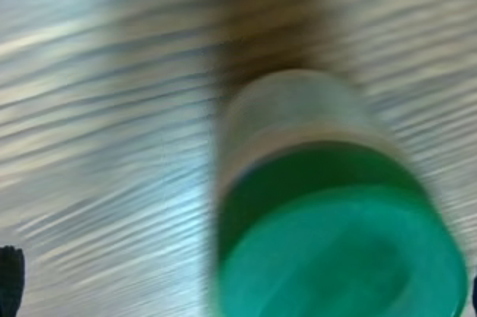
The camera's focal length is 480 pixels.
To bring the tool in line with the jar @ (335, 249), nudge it right.
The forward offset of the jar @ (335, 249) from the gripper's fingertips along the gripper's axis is 0.009m.
